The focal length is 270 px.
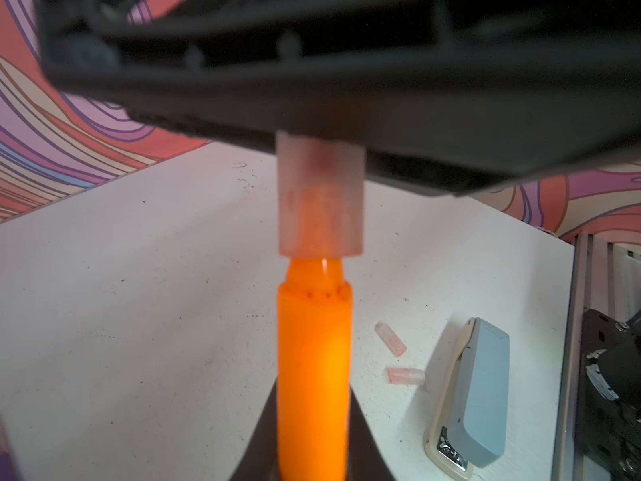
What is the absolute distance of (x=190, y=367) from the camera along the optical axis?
11.23 inches

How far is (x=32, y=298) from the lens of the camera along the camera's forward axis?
314 mm

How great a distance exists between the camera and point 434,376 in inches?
12.35

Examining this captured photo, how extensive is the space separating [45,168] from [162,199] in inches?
7.43

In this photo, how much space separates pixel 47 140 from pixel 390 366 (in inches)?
23.73

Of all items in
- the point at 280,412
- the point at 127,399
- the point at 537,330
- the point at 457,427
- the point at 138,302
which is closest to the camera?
the point at 280,412

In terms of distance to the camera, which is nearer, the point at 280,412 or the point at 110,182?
the point at 280,412

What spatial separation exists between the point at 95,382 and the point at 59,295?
0.430 ft

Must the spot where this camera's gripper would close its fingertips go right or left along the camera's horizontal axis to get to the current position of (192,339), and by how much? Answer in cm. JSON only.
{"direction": "left", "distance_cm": 14.4}

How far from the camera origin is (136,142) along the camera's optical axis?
51.7cm

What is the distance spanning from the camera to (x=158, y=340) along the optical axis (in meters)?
0.30

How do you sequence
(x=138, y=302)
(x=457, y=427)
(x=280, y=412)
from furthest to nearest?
(x=138, y=302), (x=457, y=427), (x=280, y=412)

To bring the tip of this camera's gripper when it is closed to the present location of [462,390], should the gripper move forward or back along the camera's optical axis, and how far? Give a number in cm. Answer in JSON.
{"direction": "forward", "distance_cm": 16.3}

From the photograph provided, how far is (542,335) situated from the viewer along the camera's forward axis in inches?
14.49

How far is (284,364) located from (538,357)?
0.42 m

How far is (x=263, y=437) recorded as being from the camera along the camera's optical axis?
0.07 metres

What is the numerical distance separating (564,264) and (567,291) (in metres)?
0.06

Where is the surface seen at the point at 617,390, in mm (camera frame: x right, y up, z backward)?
(319, -151, -306)

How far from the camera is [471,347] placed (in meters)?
0.29

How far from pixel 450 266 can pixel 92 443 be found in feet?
1.54

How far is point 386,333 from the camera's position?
333 millimetres

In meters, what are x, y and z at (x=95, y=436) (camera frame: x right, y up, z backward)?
(-0.204, -0.165, -0.237)

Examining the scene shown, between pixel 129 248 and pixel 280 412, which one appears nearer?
pixel 280 412

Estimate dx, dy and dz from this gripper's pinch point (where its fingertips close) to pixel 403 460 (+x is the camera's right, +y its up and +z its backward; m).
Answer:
(0.081, -0.142, -0.162)

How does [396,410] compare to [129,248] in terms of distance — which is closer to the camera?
[396,410]

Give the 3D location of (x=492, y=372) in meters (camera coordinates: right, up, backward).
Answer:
(0.163, -0.117, -0.265)

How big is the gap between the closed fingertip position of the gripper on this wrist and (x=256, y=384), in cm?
21.9
